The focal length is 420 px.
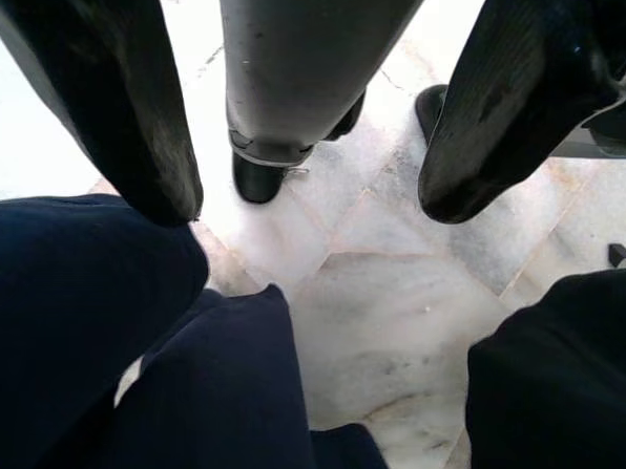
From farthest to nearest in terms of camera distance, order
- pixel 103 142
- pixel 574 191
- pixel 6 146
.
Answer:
pixel 574 191 > pixel 6 146 > pixel 103 142

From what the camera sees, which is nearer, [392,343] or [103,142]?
[103,142]

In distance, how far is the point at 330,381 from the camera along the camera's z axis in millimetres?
588

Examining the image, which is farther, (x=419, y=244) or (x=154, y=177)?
(x=419, y=244)

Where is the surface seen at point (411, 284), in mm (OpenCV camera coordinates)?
(144, 75, 614)

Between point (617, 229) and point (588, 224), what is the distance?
49mm

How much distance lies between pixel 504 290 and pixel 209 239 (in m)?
0.443

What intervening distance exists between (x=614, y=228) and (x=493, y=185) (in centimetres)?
73.1

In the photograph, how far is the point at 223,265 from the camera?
22.45 inches

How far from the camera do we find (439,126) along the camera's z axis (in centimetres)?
9.3

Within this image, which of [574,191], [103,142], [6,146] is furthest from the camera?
[574,191]

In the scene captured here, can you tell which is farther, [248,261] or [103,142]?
[248,261]

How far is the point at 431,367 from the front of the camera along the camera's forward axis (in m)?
0.613

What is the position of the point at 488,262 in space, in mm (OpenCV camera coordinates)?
(265, 43, 629)

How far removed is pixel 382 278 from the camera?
608 mm

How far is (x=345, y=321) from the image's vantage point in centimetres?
59.6

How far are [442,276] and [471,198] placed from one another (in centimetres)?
56.4

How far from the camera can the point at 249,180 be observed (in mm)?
550

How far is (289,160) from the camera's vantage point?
374mm

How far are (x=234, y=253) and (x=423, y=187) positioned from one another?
0.494m

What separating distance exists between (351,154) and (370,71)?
455mm

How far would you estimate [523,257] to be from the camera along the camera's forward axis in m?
0.635

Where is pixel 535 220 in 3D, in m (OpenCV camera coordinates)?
(0.341, -0.021, 0.642)
